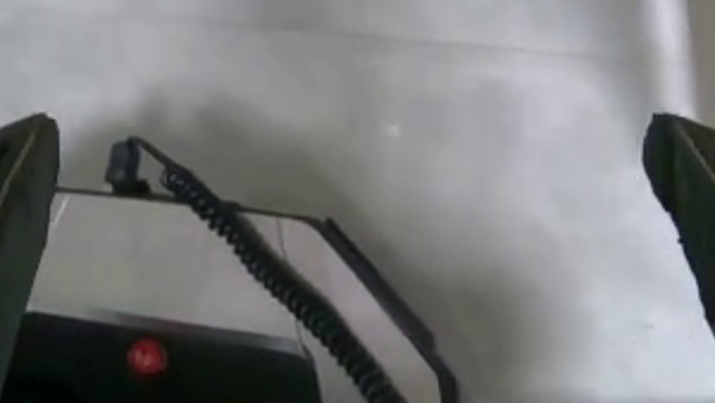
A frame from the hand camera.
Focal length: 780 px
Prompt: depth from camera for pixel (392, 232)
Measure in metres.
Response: 0.797m

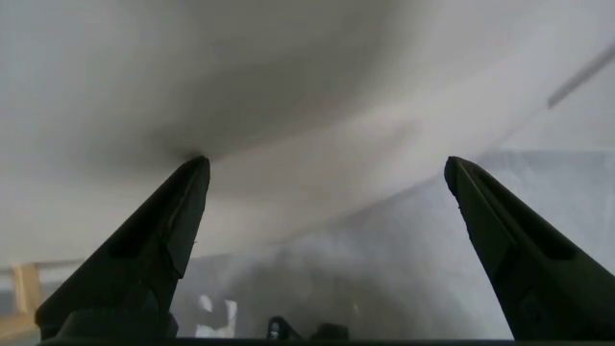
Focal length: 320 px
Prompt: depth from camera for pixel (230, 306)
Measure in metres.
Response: 0.730m

